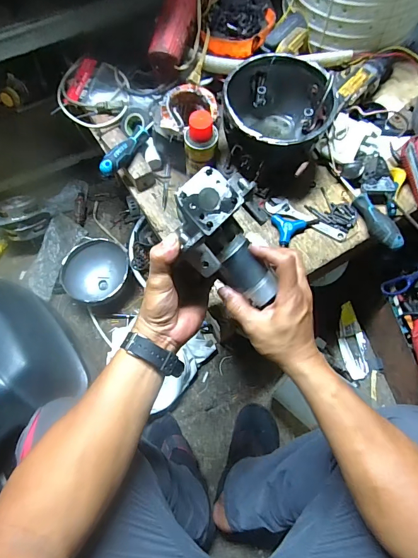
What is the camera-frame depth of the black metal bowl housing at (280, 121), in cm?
61.4
